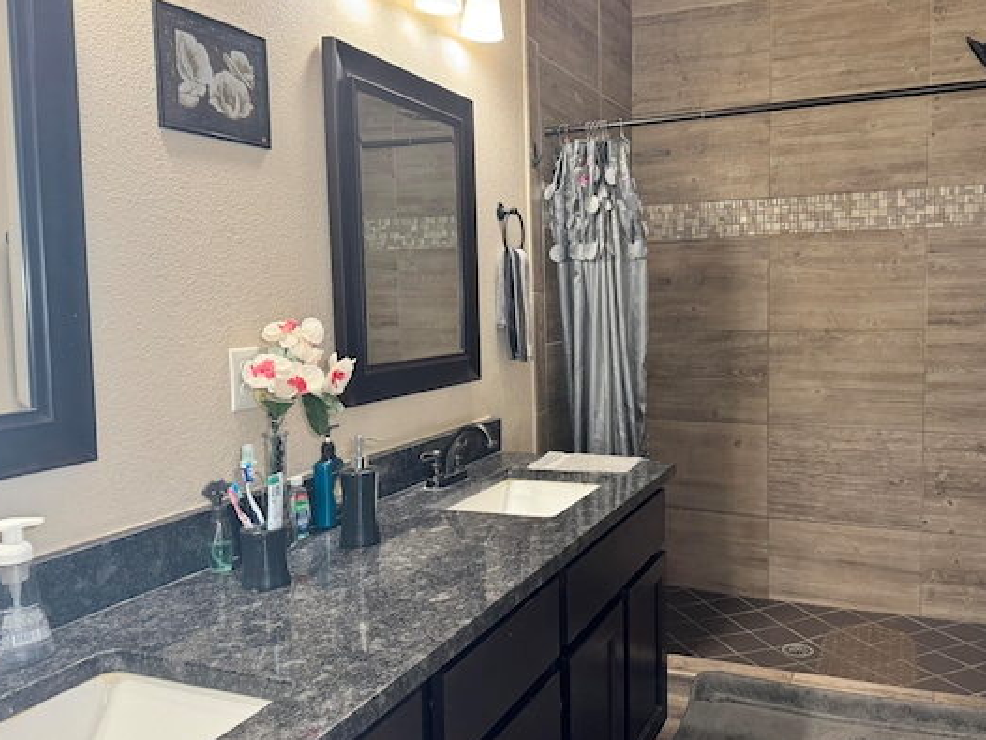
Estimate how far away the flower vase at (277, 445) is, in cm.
163.0
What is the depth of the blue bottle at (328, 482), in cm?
172.2
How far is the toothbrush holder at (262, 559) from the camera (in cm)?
138.9
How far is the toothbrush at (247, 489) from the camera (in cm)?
152.9
